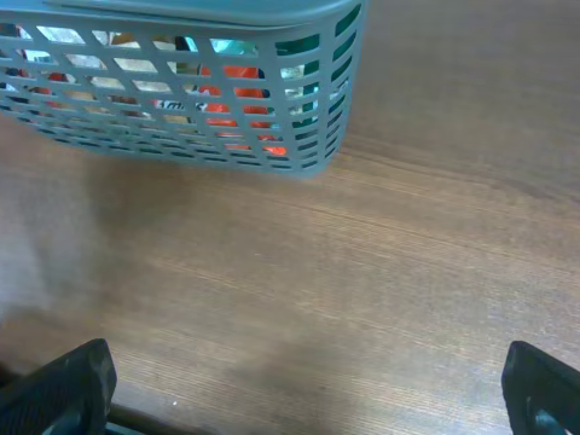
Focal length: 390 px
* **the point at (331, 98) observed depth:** 28.4 cm.
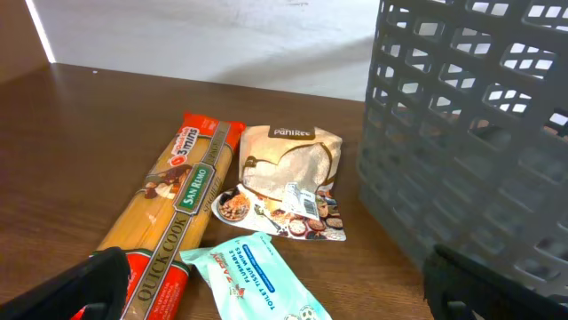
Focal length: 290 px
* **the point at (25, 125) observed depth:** 42.8 cm.
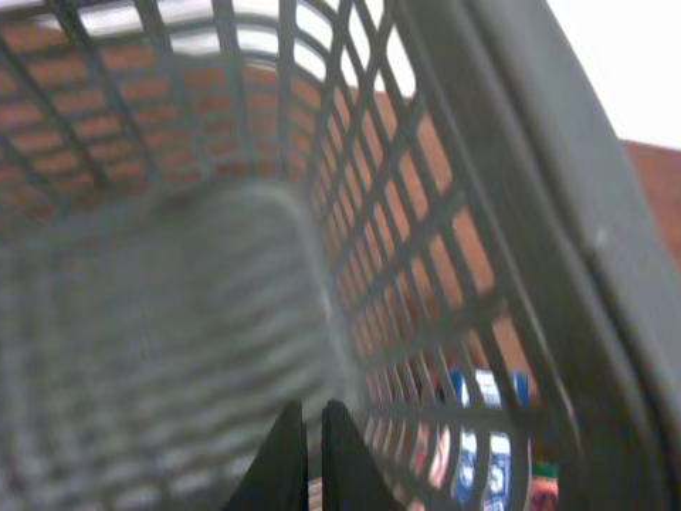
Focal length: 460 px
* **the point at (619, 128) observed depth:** 43.8 cm.
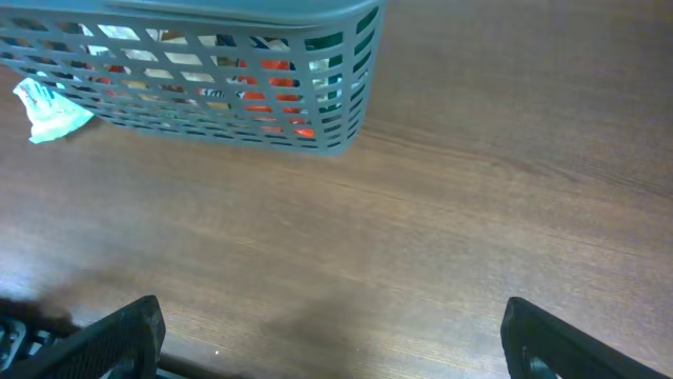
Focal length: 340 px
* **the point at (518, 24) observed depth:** 49.5 cm.
